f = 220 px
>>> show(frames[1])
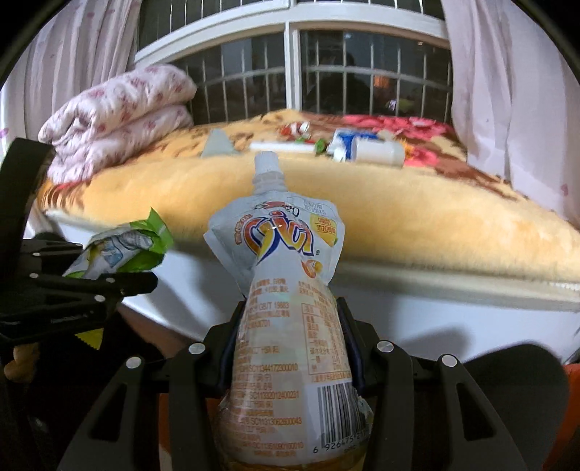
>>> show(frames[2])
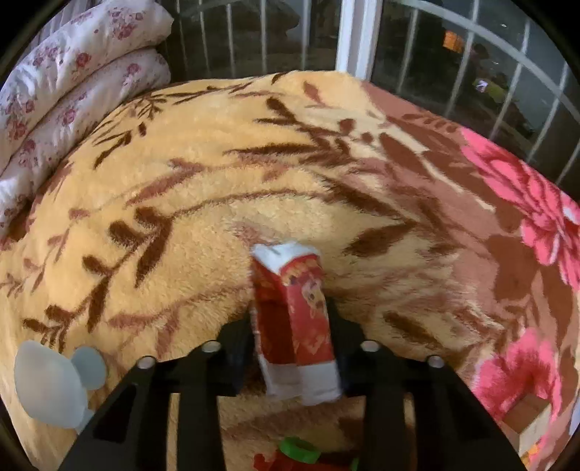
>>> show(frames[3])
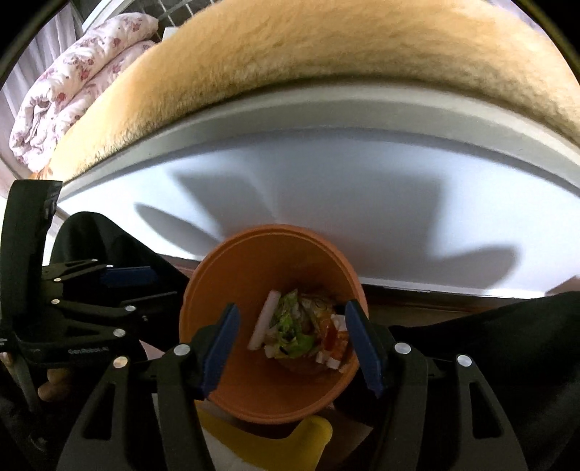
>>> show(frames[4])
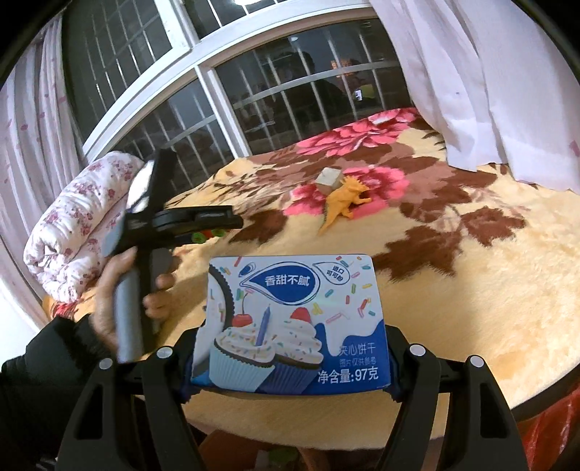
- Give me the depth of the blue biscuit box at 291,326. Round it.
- 7cm
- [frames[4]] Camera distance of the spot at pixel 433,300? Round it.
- 13cm
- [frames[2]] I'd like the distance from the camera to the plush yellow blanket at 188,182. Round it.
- 17cm
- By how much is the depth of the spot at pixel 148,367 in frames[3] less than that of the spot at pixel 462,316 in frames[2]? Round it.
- 5cm
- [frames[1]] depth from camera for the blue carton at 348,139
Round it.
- 32cm
